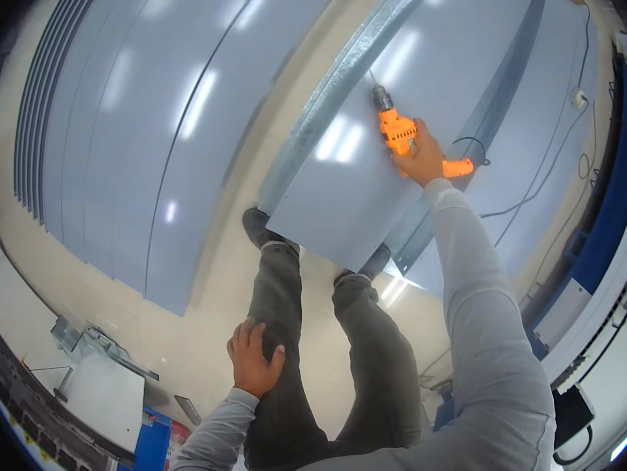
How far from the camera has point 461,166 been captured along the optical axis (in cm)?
51.1

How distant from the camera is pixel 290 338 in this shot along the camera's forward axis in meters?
0.587

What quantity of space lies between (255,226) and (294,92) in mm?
469

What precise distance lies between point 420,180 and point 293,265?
1.603ft

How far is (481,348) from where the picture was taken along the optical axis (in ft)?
0.681

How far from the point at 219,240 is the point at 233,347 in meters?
0.499

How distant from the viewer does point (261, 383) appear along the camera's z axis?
413mm

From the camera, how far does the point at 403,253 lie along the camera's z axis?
35.25 inches

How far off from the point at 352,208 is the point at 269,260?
329 millimetres

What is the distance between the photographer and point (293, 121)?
70.9cm

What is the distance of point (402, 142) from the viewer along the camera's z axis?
1.602 feet

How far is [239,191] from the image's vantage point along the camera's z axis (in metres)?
0.807

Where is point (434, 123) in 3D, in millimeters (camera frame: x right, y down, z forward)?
(1022, -954, 1720)

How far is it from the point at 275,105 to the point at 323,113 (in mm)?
159

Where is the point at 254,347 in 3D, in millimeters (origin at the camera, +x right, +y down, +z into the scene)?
(-123, 231, 454)

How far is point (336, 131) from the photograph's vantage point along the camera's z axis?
330.1 cm

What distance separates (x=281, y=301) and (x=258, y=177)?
40.9cm

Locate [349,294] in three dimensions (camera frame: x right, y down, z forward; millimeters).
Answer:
(123, 204, 808)
